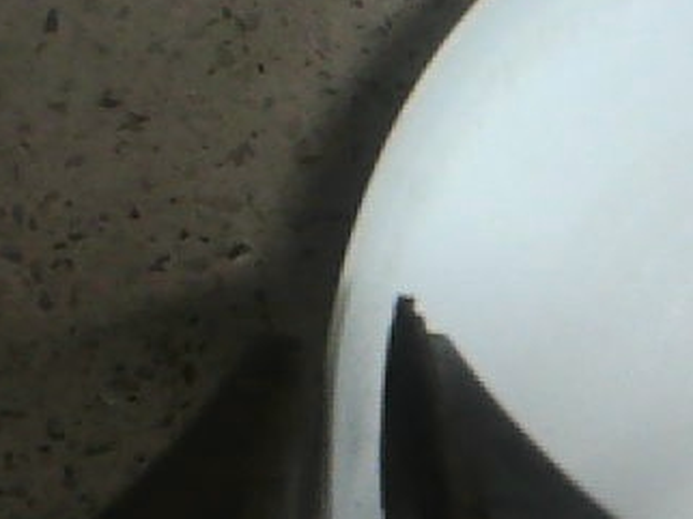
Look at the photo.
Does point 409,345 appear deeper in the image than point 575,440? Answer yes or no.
No
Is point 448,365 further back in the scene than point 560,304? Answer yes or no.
No
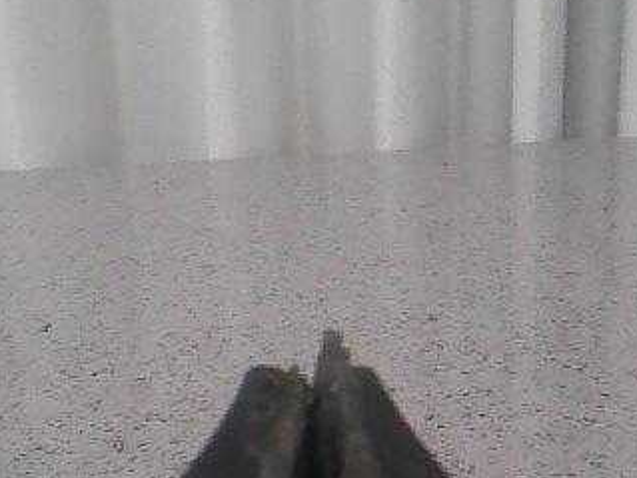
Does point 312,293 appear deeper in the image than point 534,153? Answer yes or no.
No
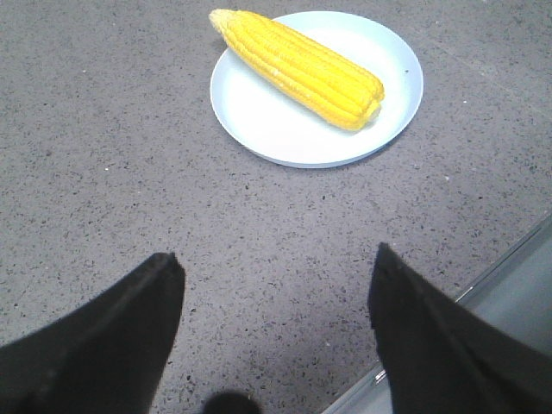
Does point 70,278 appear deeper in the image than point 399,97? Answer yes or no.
No
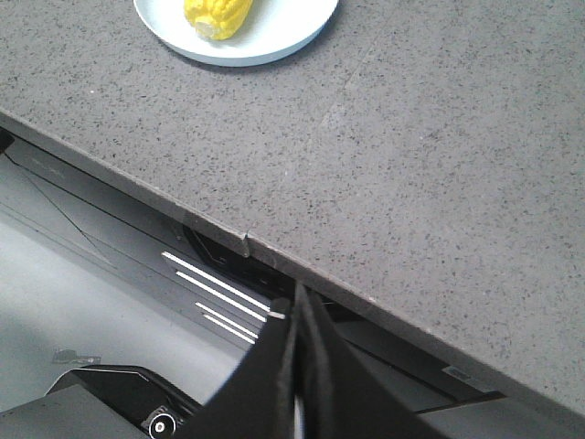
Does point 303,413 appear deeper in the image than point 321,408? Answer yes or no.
Yes
